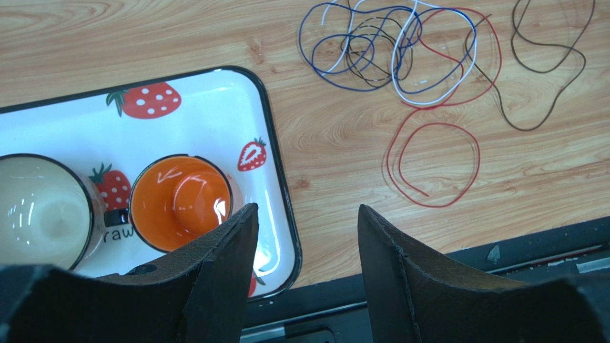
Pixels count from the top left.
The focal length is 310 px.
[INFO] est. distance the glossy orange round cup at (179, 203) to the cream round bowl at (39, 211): 14.5 cm
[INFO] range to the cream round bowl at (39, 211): 32.7 cm
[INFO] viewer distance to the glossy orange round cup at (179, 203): 34.2 cm
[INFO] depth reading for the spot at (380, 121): 37.7 cm
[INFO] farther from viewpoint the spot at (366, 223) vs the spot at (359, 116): The spot at (359, 116)
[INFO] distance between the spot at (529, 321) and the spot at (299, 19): 40.6 cm
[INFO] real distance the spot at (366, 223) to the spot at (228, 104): 28.3 cm
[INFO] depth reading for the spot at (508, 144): 38.5 cm
